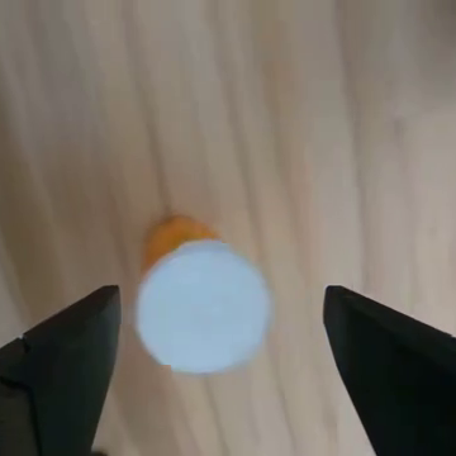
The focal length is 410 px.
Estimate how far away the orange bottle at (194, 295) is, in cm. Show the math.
Actual size ≈ 4.5 cm
Endpoints: (138, 287), (270, 306)
Size in the image = √((270 - 138)² + (306 - 287)²) = 133 px
Distance = focal length · actual size / size in the image = 410 · 4.5 / 133 = 13.9 cm
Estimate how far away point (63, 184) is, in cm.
18.5
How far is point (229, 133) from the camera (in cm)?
19.1
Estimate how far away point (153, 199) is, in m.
0.193
